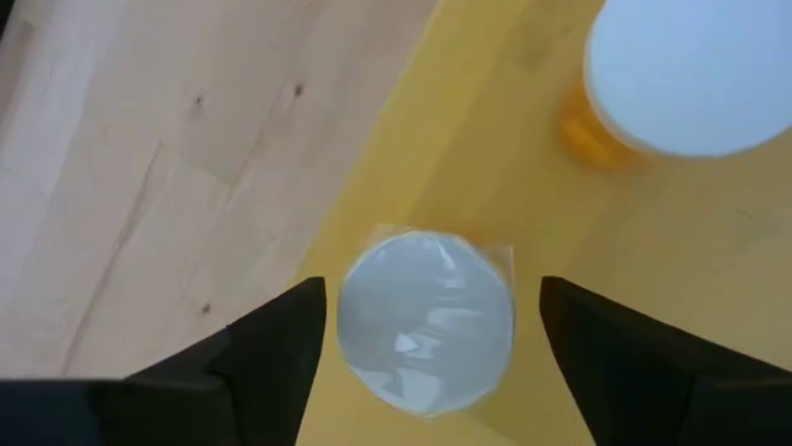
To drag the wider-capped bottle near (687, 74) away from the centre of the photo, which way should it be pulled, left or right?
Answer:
right
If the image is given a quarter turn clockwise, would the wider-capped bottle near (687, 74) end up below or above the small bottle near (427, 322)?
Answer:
below
